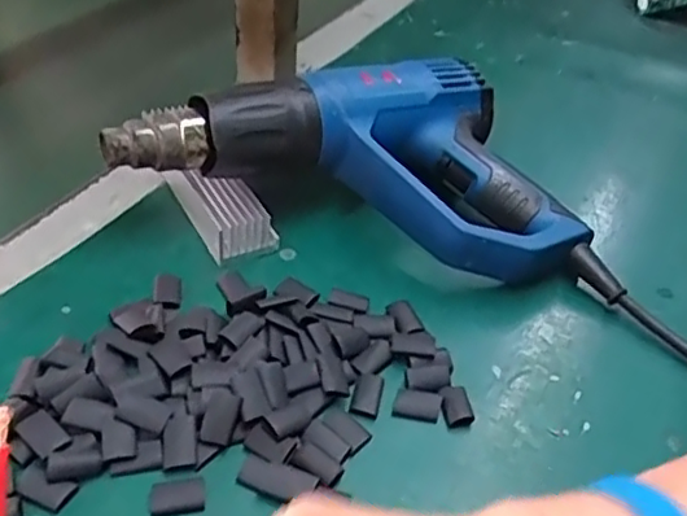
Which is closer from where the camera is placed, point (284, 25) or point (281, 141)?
point (281, 141)

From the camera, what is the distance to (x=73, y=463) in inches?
13.43

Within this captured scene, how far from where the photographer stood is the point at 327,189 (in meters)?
0.517

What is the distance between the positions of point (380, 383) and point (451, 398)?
0.130 ft

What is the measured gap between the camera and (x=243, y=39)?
24.74 inches

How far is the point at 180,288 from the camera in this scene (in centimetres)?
44.5

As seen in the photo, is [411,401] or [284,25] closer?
[411,401]

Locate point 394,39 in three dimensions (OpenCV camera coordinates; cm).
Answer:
(5.4, -23.2, 77.0)

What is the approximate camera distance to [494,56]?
724 mm

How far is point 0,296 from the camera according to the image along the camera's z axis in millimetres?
430

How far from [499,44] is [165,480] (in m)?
0.580

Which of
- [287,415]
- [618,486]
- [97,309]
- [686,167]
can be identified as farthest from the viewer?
[686,167]

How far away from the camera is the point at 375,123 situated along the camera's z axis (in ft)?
1.607

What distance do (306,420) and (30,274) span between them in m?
0.207

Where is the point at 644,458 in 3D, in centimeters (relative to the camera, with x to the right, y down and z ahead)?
(15.8, 10.5, 38.1)

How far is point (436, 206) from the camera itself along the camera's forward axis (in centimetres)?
45.2

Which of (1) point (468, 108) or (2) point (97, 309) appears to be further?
(1) point (468, 108)

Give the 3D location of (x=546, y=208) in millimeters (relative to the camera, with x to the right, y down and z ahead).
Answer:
(135, -33, 484)

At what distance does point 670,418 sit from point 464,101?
257mm

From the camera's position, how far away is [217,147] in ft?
1.461

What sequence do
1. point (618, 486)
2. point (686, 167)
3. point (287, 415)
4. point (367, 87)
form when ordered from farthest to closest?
point (686, 167) > point (367, 87) > point (287, 415) > point (618, 486)

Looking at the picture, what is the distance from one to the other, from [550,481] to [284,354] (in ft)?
0.504

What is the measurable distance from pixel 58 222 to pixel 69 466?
0.663 feet
